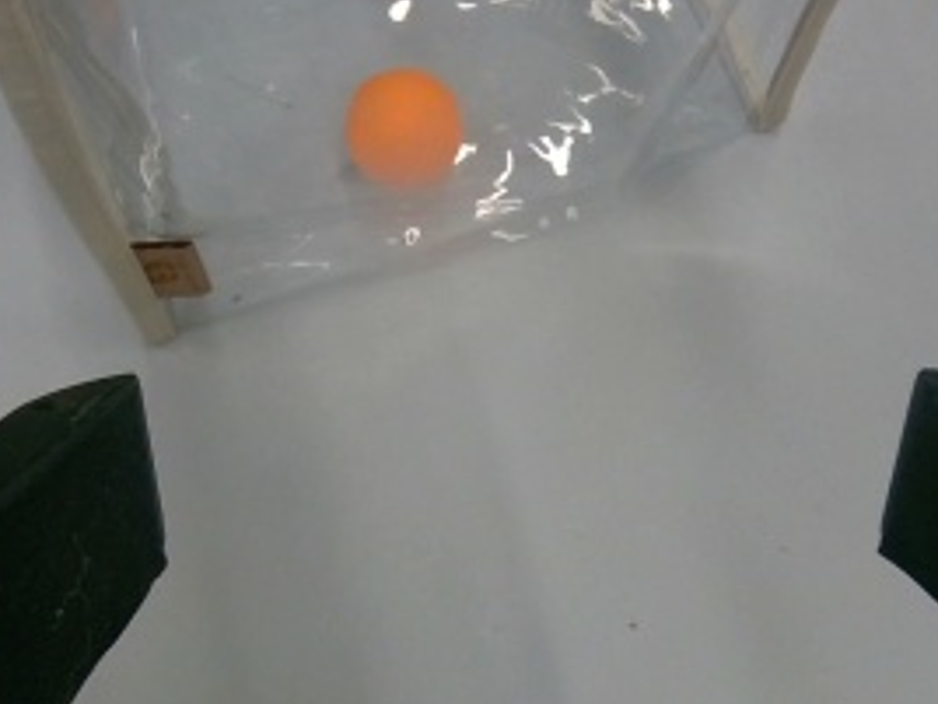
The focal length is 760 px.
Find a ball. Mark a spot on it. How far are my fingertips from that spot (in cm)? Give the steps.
Where the fingertips would meet: pixel (528, 460), depth ≈ 11.2 cm
Ball: pixel (404, 124), depth ≈ 28.9 cm
Ahead = object depth - fingertip depth = 28.9 - 11.2 = 17.7 cm
Right of the fingertips ≈ -3.3 cm
Down from the fingertips ≈ -11.7 cm
Distance = sqrt(ahead^2 + right^2 + down^2) = sqrt(17.7^2 + (-3.3)^2 + (-11.7)^2) = 21.5 cm
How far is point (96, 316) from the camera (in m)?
0.28
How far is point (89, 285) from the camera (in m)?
0.28
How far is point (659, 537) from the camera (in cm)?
26.5
